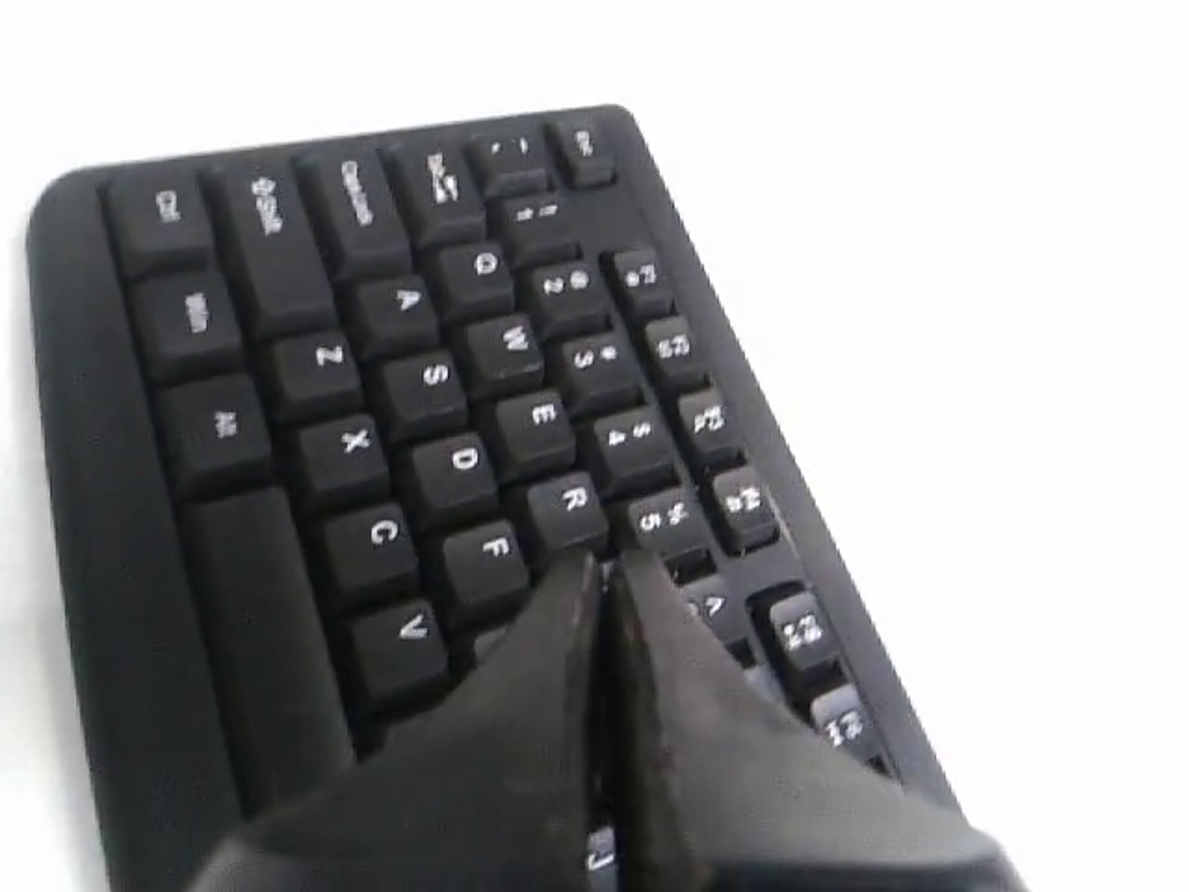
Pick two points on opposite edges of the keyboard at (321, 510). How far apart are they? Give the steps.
True span ≈ 14.7 cm
Opposite edges: (59, 543), (791, 453)
Span in pixels = sqrt((791 - 59)^2 + (543 - 453)^2) = 738 px
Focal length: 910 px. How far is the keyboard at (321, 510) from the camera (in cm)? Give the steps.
Distance from the camera = focal length * true span / span in pixels = 910 * 14.7 / 738 = 18.1 cm
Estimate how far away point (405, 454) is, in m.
0.179
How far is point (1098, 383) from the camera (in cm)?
27.7
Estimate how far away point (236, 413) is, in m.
0.173
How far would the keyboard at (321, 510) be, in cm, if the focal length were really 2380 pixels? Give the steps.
Distance from the camera = focal length * true span / span in pixels = 2380 * 14.7 / 738 = 47.4 cm
